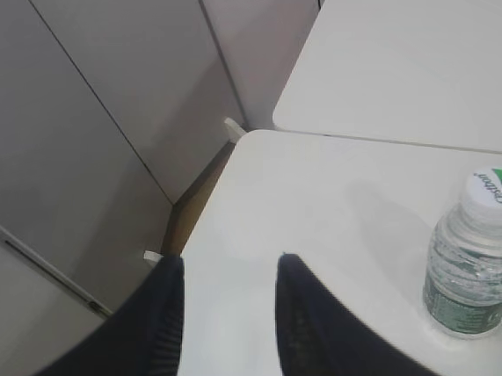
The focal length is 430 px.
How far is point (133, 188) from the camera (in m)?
1.190
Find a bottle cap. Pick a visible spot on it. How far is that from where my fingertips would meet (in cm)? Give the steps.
Where the fingertips would meet: pixel (229, 285), depth ≈ 12.0 cm
Bottle cap: pixel (481, 198), depth ≈ 24.2 cm
Ahead = object depth - fingertip depth = 24.2 - 12.0 = 12.2 cm
Right of the fingertips ≈ 14.2 cm
Down from the fingertips ≈ -1.7 cm
Total distance = √(ahead² + right² + down²) = √(12.2² + 14.2² + (-1.7)²) = 18.8 cm
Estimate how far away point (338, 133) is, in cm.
53.6
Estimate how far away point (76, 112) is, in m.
0.988
